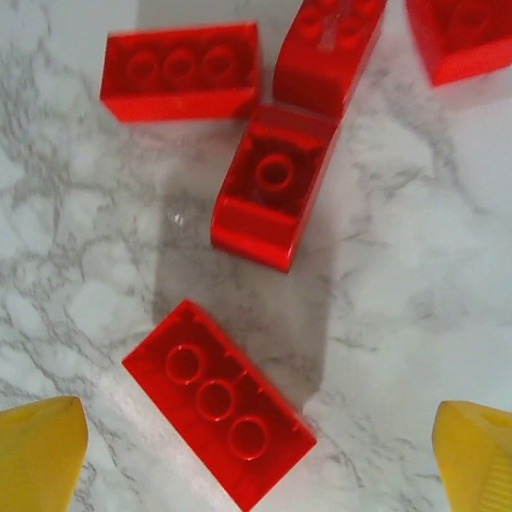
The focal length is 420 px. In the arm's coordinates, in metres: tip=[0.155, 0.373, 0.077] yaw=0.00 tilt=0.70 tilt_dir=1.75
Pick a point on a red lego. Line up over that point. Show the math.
Red lego: pixel (233, 418)
Going straight down, the gripper lands at: (281, 405)
Offset right in the image ~ -0.016 m
Offset up in the image ~ -0.004 m
Image right, in the arm's axes = (cos(yaw), sin(yaw)) = (cos(0.00), sin(0.00)) = (1.000, 0.000)
Image up, in the arm's axes = (-sin(yaw), cos(yaw)) = (0.000, 1.000)
Move = offset right * image right + offset up * image up = -0.016 * (1.000, 0.000) + (-0.004) * (0.000, 1.000) = (-0.016, -0.004) m
Goal = tip + move = (0.155, 0.373) + (-0.016, -0.004) = (0.139, 0.369) m
Distance to move = sqrt((-0.016)**2 + (-0.004)**2) = 0.016 m
Lined up before the move (within 0.02 m)? 0.016 < 0.02, so yes
